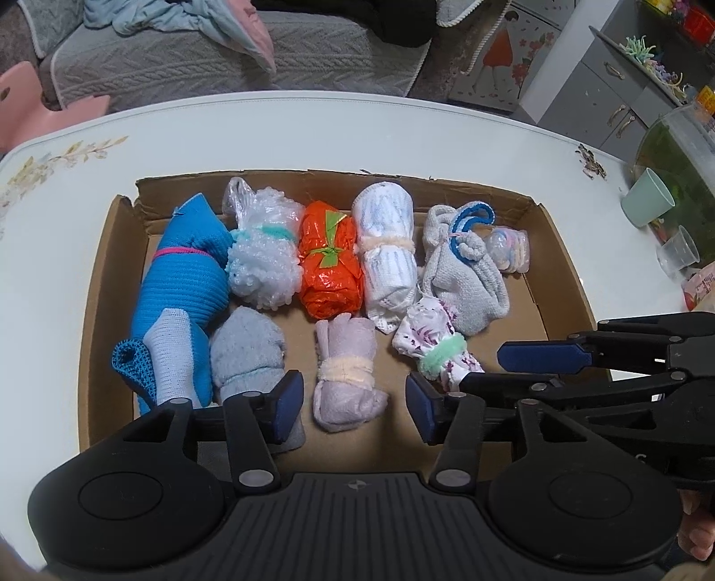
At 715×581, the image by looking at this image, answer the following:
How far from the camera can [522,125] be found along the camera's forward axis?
39.9cm

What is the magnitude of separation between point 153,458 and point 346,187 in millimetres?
191

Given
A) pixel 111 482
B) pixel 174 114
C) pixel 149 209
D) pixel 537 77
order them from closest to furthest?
1. pixel 111 482
2. pixel 149 209
3. pixel 174 114
4. pixel 537 77

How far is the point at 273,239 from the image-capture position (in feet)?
0.56

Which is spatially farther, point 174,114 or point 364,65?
point 364,65

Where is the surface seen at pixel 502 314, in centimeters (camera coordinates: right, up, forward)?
(9.3, -0.4, 19.9)

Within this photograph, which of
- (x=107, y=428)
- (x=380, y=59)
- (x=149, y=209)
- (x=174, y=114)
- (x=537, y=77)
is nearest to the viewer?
(x=107, y=428)

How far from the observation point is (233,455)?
6.8cm

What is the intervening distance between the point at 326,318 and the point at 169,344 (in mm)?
91

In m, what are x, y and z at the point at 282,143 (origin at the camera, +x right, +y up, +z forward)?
(-0.064, 0.146, 0.269)

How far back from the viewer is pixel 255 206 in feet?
0.59

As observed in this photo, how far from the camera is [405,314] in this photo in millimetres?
197

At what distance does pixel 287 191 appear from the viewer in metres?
0.20

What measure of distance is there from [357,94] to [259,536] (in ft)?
1.31

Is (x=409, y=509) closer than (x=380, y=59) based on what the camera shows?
Yes

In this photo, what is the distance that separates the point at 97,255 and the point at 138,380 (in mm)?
80

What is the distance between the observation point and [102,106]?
547 mm

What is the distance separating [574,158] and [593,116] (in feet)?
2.98

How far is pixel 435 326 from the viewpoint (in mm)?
182

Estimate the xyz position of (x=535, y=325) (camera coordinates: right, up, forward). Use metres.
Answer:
(0.144, -0.014, 0.240)

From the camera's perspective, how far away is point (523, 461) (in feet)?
0.20

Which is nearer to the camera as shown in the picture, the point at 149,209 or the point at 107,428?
the point at 107,428

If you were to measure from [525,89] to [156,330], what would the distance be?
1651mm
